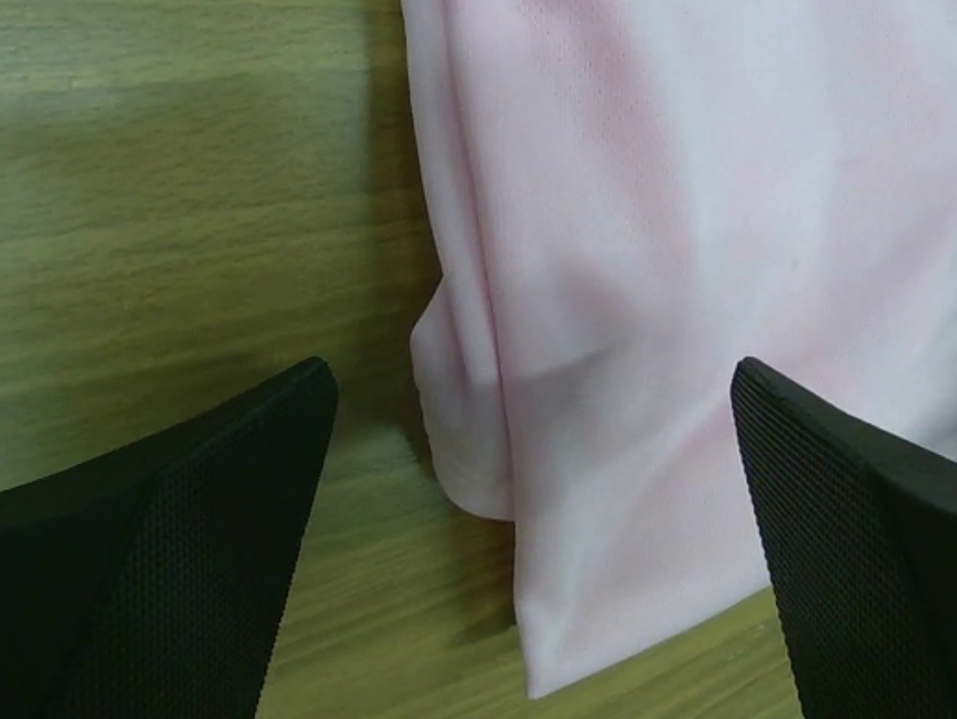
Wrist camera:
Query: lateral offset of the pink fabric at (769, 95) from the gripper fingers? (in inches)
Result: Roughly 2.3 inches to the right.
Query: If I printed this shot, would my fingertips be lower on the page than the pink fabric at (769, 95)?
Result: Yes.
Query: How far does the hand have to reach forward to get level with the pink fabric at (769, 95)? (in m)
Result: I'd say 0.071 meters.
